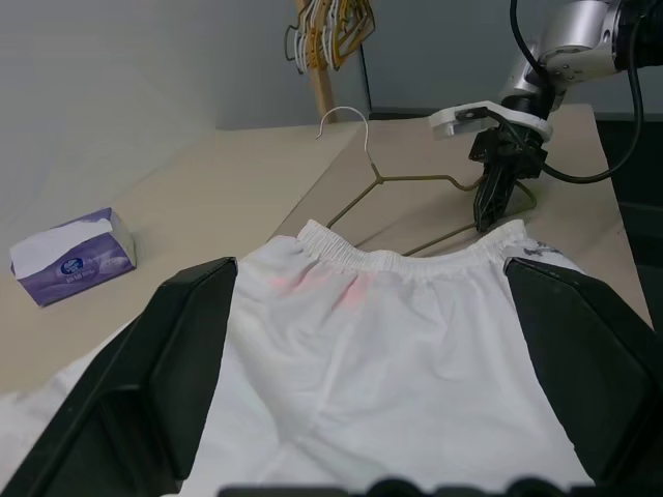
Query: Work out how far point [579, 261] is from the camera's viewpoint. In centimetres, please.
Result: ~36.6cm
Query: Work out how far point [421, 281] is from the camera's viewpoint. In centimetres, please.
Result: ~36.4cm
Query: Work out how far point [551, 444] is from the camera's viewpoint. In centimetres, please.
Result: ~23.5cm
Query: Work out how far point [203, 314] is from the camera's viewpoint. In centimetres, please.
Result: ~8.0cm
